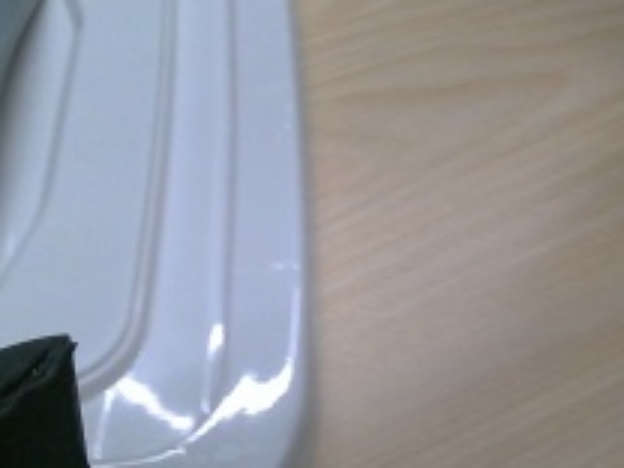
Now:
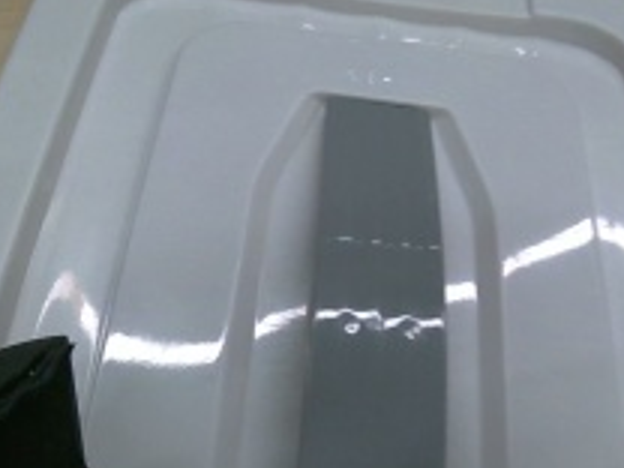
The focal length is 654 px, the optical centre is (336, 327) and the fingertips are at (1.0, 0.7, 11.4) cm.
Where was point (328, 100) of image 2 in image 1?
out of view
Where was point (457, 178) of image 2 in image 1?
[68, 14]
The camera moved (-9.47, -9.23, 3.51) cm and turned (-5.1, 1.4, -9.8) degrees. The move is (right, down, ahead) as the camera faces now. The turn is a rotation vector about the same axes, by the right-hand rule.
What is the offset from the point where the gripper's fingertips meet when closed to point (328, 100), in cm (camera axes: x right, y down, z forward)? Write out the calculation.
Match in image 1: out of view, so can't triangulate
Depth by eye: about 15.0 cm
Right of the camera = (x - centre x) * depth / focal length = (328 - 336) * 15.0 / 654 = -0.2 cm
Down from the camera = (y - centre y) * depth / focal length = (100 - 327) * 15.0 / 654 = -5.2 cm
From the fingertips = (right, down, depth) - fingertips = (-0.2, -5.2, 15.0) - (1.0, 0.7, 11.4) = (-1.2, -5.9, 3.6) cm
Would closing now pinch that exact spot? no
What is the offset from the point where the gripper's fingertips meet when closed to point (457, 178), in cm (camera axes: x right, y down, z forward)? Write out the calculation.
Match in image 1: (68, 14)
Lens distortion: small
Without the rotation = (68, 14) rotated by (5.1, -1.4, 9.8) degrees = (101, -110)
Disparity in x = 101 - 457 = -356 px
Pixels from centre = 101 - 336 = -235 px
Depth = (focal length * move right - pixels from centre * move ahead) / disparity = (654 * (-9.47) - (-235) * 3.51) / (-356) = (-6193.38 - (-824.85)) / (-356) = -5368.53 / (-356) = 15.1 cm
Right of the camera = (x - centre x) * depth / focal length = (457 - 336) * 15.1 / 654 = 2.8 cm
Down from the camera = (y - centre y) * depth / focal length = (178 - 327) * 15.1 / 654 = -3.4 cm
From the fingertips = (right, down, depth) - fingertips = (2.8, -3.4, 15.1) - (1.0, 0.7, 11.4) = (1.8, -4.1, 3.7) cm
Would closing now pinch that exact spot? no
